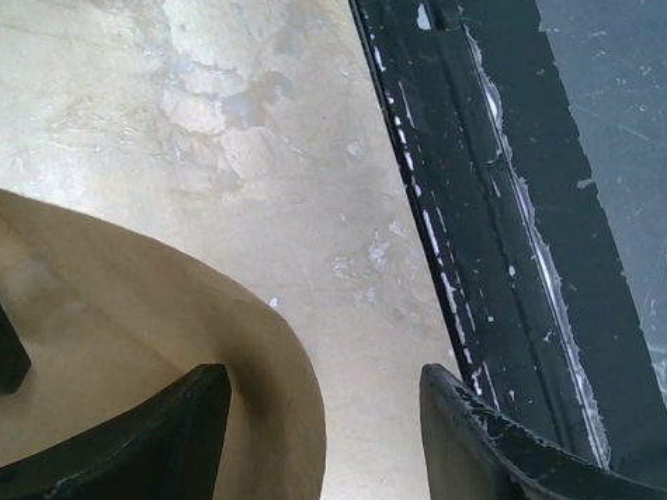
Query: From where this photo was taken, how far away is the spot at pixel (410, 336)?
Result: Depth: 32.9 cm.
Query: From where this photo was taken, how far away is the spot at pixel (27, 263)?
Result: Depth: 13.1 cm.
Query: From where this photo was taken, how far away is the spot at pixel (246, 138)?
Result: Depth: 34.8 cm.
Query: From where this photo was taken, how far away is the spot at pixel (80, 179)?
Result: Depth: 34.0 cm.
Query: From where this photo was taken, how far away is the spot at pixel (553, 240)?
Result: Depth: 33.5 cm.
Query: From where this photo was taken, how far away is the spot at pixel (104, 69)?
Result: Depth: 35.3 cm.
